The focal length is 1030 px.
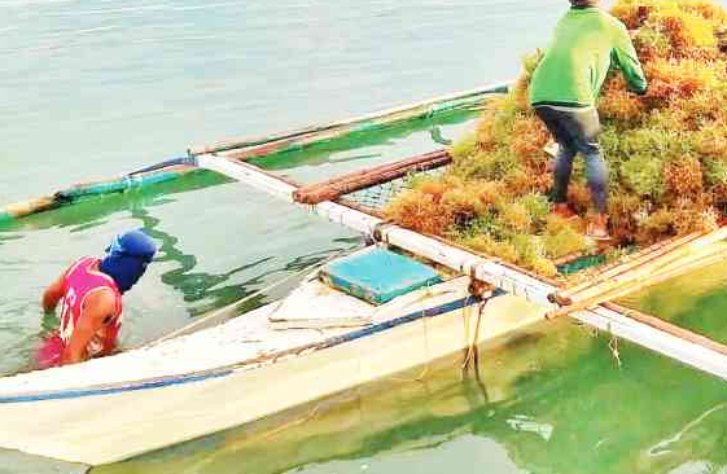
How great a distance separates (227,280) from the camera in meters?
9.51

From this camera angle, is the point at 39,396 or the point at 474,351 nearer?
the point at 39,396

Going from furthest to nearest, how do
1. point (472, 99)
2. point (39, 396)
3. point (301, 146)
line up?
point (472, 99)
point (301, 146)
point (39, 396)

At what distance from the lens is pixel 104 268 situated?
7548 mm

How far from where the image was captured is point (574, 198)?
7978 mm

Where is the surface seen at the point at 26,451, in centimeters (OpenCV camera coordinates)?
(-189, 120, 640)

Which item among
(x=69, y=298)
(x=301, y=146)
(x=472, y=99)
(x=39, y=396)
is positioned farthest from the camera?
(x=472, y=99)

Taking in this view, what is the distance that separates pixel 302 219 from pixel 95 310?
157 inches

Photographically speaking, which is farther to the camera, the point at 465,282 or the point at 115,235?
the point at 115,235

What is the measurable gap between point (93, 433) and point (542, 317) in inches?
127

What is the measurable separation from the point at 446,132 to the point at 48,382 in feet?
23.4

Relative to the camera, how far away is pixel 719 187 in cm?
746

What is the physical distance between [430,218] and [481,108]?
5465mm

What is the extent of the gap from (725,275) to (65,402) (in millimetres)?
5489

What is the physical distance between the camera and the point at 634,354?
7.87 meters

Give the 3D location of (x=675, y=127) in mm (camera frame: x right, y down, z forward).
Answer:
(2461, -855, 7845)

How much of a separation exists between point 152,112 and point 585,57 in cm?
883

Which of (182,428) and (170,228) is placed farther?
(170,228)

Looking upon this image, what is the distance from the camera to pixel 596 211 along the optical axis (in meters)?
7.72

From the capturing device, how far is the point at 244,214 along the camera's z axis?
36.2 feet

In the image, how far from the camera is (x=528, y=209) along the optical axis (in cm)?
756

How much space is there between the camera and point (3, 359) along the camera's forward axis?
8296 mm

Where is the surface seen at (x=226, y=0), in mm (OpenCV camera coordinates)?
(-2884, -5039, 22186)
